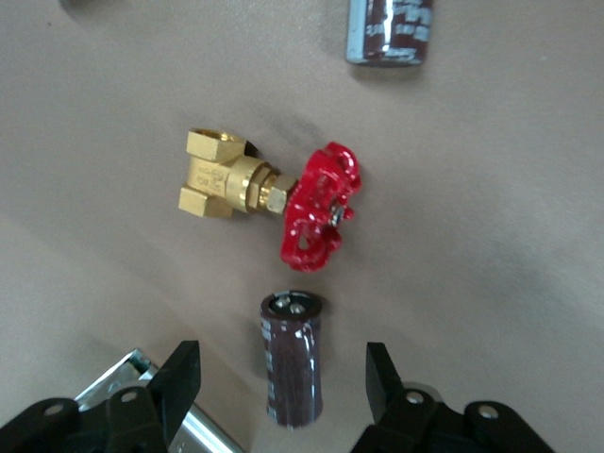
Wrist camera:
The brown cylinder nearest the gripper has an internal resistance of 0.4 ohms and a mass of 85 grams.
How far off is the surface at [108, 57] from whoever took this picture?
Depth: 6.4 in.

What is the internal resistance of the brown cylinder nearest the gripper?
Its internal resistance is 0.4 ohms.

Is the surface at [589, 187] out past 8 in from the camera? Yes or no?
no

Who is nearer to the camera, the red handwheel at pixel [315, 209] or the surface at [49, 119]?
The red handwheel at pixel [315, 209] is closer.

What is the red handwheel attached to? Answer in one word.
Valve

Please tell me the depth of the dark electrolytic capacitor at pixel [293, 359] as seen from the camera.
Around 6.5 in.

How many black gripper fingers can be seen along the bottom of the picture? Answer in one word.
Two

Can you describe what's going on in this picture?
A brass valve with a red handwheel lies on a plain greyish surface, with a dark brown cylinder standing below it and another partly visible at the top edge. Two black gripper fingers reach in from the bottom corners, and a shiny silver cylindrical object lies by the left one.

